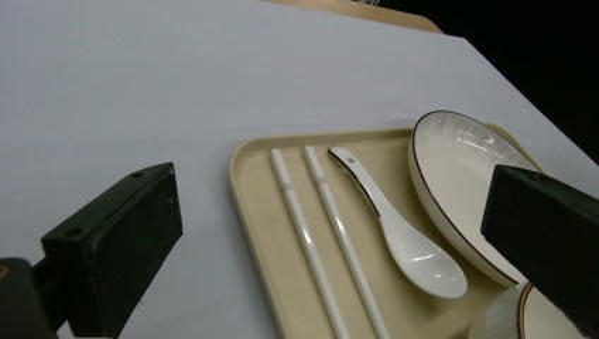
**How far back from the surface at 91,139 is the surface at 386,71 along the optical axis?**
Roughly 20.7 cm.

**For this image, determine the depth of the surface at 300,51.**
33.1 cm, roughly.

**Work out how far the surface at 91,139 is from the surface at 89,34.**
It comes to 10.2 cm.

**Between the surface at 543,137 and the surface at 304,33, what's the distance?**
It's about 40.0 cm.

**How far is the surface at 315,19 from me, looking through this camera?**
It's roughly 39.4 cm from the lens.

